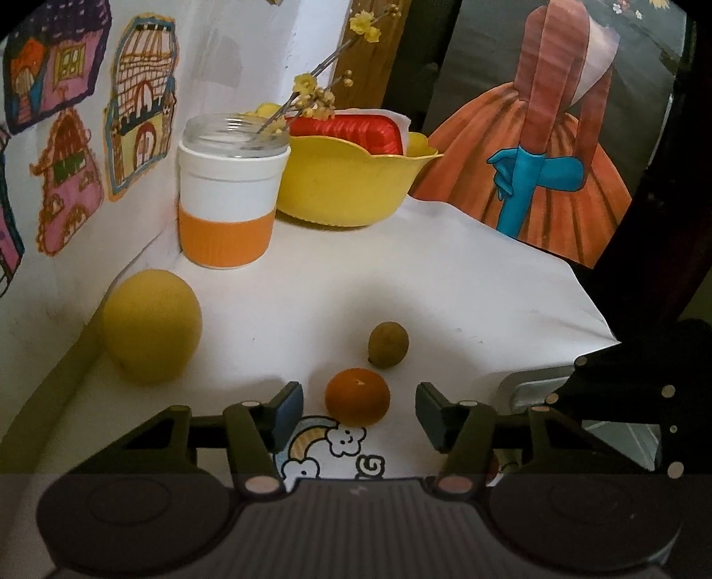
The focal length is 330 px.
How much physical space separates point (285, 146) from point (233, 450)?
0.213 metres

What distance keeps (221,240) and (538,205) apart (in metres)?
0.735

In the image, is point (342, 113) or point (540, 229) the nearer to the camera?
point (342, 113)

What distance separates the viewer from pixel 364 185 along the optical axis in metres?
0.281

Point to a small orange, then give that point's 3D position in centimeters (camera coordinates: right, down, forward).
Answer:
[357,397], at (-0.1, 4.4, 16.2)

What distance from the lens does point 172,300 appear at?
145 millimetres

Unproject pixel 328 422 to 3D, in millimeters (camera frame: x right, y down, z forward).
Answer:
(-16, 62, 170)

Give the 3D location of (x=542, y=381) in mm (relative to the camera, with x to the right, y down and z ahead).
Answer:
(136, 54, 214)

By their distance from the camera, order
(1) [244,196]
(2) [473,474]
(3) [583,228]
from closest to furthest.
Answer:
(2) [473,474]
(1) [244,196]
(3) [583,228]

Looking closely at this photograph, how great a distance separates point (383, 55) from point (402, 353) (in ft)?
1.343

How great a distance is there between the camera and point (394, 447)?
16.7 cm

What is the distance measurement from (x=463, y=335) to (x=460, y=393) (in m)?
0.062

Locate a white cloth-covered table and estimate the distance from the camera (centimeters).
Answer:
(467, 276), 33.7 centimeters

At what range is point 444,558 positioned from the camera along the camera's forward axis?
3.7 cm

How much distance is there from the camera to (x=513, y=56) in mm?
480

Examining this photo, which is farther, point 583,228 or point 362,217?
point 583,228

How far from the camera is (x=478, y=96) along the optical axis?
1.810ft

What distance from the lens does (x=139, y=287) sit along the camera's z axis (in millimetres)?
136

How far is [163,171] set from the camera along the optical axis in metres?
0.185
